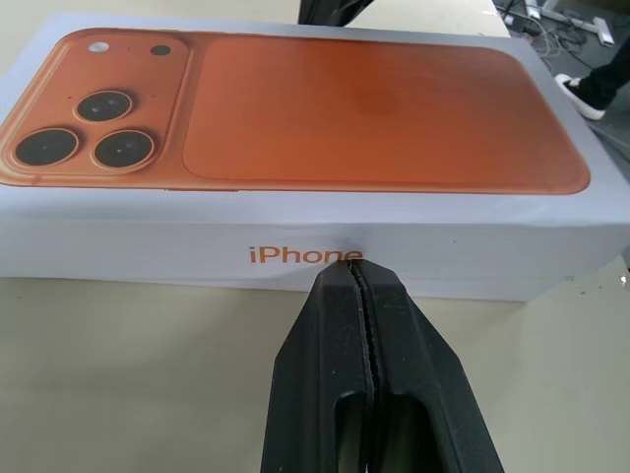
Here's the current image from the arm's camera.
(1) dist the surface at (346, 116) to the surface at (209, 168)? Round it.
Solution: 4 cm
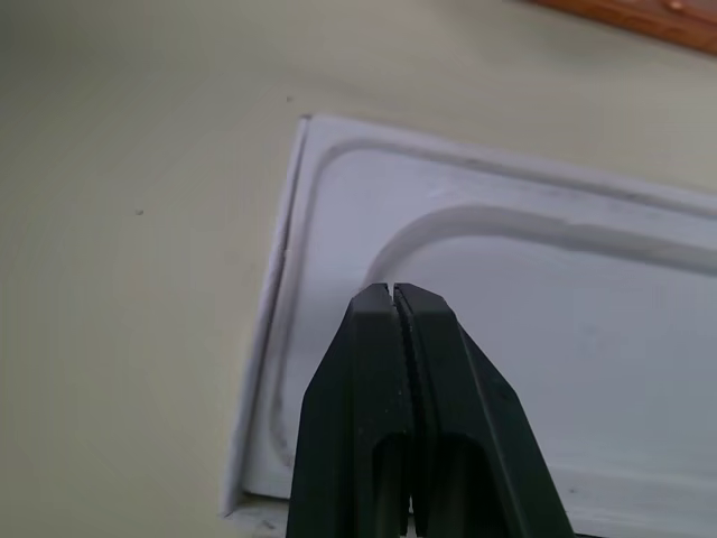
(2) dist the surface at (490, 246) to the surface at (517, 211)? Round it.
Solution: 1 cm
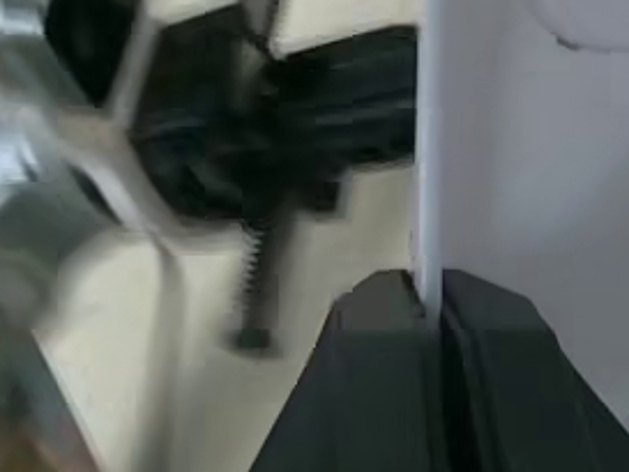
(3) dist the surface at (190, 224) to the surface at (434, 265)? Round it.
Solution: 18 cm
